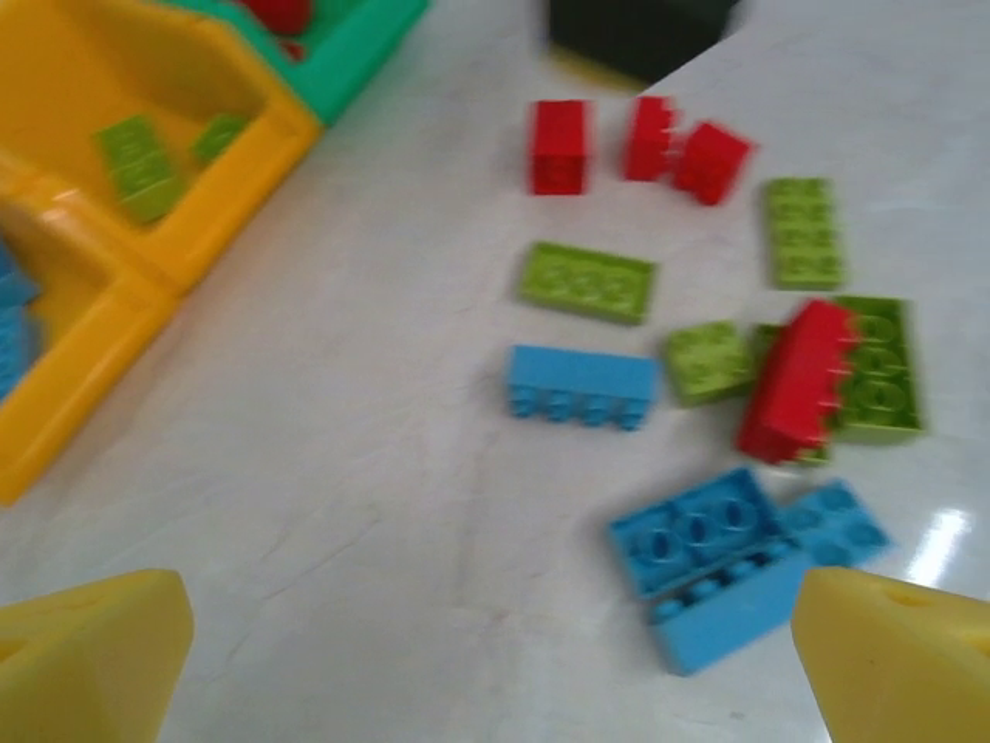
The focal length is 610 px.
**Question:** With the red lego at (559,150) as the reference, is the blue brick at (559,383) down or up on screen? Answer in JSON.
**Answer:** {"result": "down"}

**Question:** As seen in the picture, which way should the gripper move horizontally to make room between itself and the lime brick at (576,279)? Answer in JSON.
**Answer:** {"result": "left"}

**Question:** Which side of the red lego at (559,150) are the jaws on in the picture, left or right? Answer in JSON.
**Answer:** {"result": "left"}

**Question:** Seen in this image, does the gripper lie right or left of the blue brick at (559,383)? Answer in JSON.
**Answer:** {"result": "left"}

